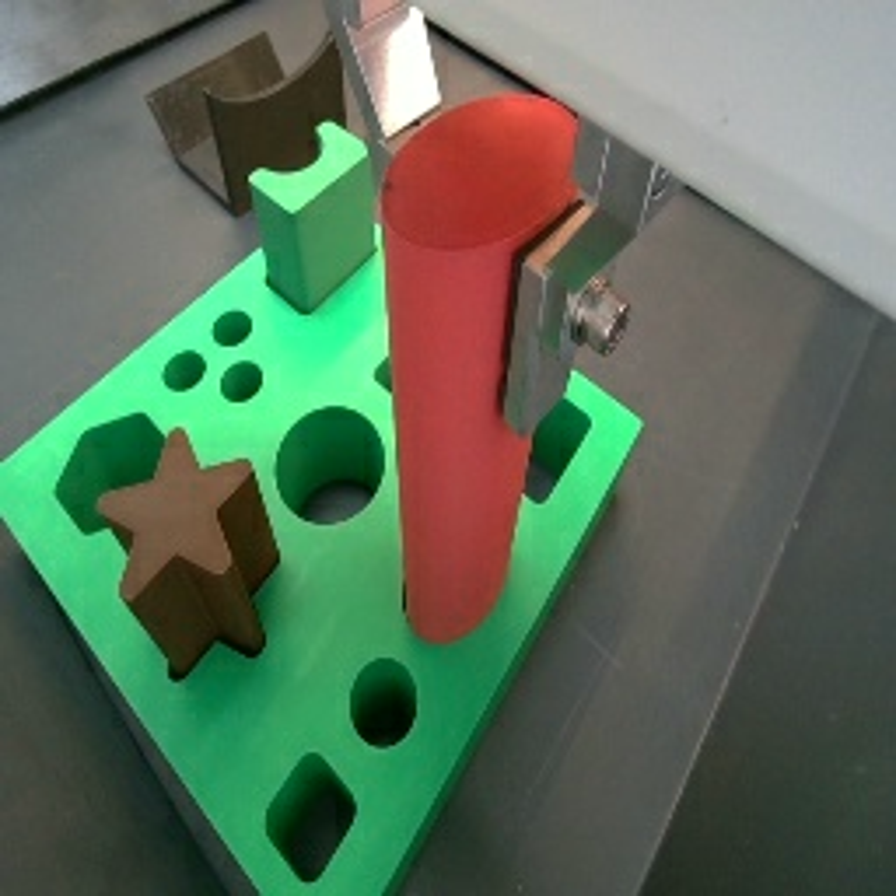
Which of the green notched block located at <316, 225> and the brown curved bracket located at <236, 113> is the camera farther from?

The brown curved bracket.

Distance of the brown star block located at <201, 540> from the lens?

7.4 in.

